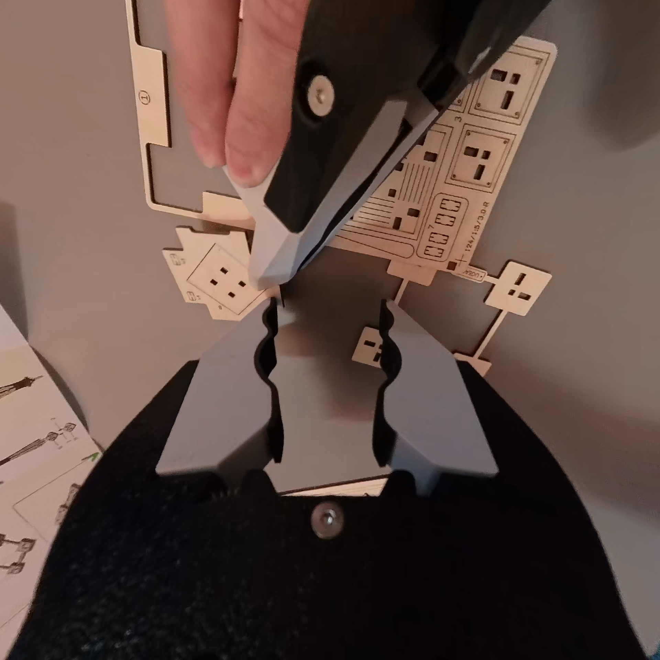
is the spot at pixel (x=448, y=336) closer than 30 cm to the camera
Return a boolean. true
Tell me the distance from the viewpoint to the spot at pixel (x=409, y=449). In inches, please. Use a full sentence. From the lens, the spot at pixel (x=409, y=449) is about 2.6 in away.
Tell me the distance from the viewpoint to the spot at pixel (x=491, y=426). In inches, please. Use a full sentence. The range from the camera to the spot at pixel (x=491, y=426) is 2.8 in.
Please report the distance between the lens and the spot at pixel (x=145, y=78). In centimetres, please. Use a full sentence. The distance between the lens and the spot at pixel (x=145, y=78) is 11.7 cm.
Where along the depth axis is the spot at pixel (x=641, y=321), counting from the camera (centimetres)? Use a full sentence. Along the camera's viewing axis, the spot at pixel (x=641, y=321) is 16.0 cm out.
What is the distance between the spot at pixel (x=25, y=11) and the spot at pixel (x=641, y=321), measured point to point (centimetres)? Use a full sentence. Going straight from the spot at pixel (x=25, y=11) to the spot at pixel (x=641, y=321) covers 32.8 cm.
